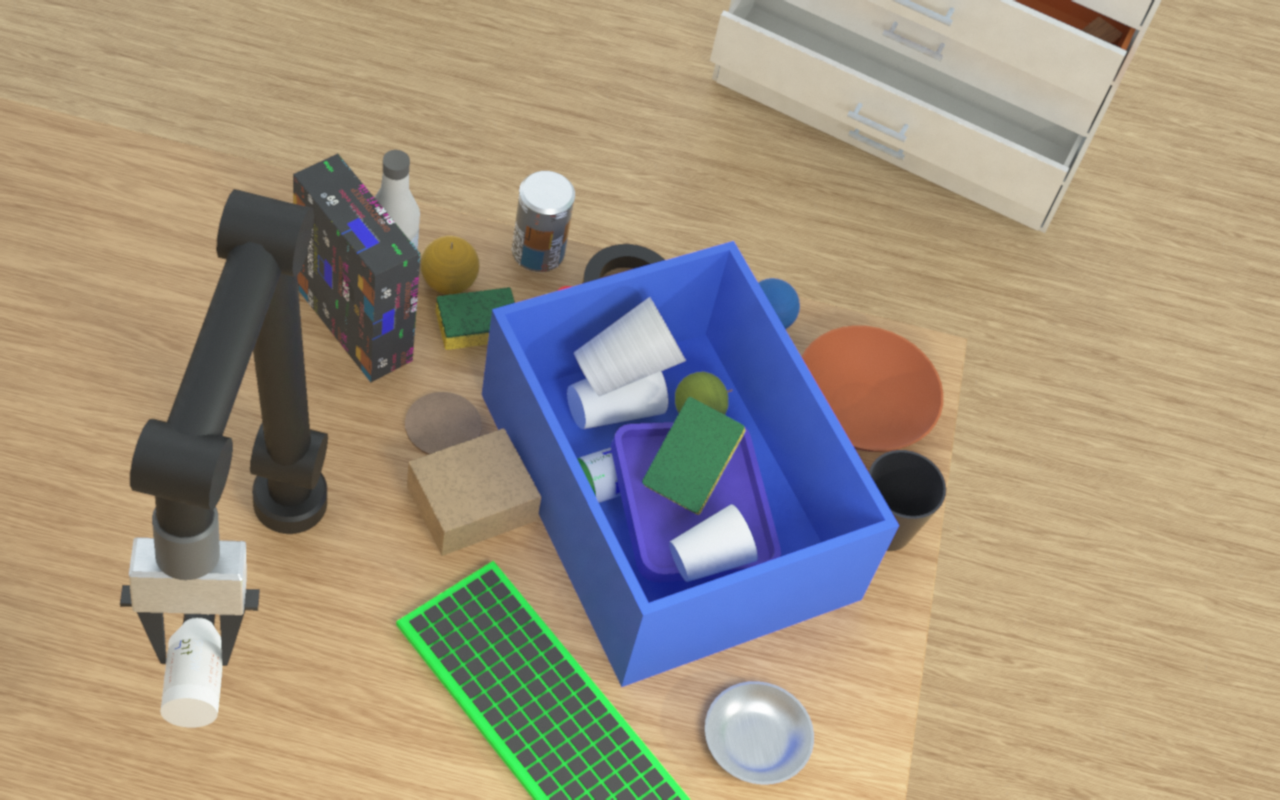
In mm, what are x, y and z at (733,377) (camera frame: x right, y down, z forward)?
(112, -27, 2331)

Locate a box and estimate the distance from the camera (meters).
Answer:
(358, 268), 2.129 meters

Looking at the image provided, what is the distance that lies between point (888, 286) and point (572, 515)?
4.453 feet

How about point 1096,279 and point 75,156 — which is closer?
point 75,156

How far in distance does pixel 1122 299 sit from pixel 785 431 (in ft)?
4.36

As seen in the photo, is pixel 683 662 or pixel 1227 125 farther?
pixel 1227 125

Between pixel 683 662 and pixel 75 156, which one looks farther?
pixel 75 156

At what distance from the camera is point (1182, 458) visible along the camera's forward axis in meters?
3.20

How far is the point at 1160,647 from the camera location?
2.99m

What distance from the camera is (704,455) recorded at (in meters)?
2.14

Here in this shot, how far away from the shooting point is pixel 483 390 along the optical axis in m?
2.27

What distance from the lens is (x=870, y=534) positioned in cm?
205.0

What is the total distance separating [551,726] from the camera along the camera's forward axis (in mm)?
2046

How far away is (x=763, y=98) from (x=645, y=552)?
5.107 feet

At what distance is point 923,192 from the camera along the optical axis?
343.8cm

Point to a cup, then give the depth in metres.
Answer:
(629, 350), 2.167 metres

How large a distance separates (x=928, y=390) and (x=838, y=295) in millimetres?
967

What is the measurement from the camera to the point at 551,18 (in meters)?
3.55

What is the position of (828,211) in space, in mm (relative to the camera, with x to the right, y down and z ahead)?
(327, -327, 3384)
